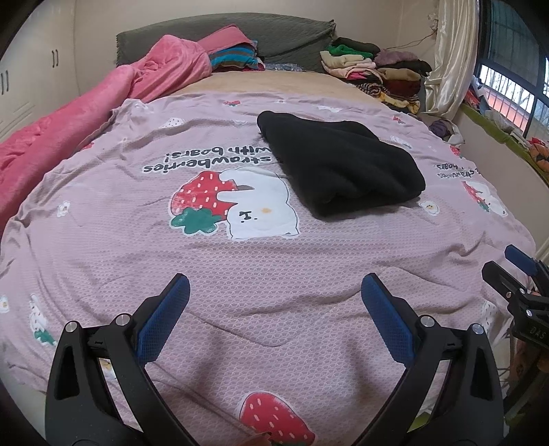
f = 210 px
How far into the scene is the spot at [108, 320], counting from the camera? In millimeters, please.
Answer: about 122 millimeters
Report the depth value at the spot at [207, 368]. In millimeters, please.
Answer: about 120 millimeters
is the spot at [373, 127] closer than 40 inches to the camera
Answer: yes
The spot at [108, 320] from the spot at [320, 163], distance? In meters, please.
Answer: about 0.27 meters
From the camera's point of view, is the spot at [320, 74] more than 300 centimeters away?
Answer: no
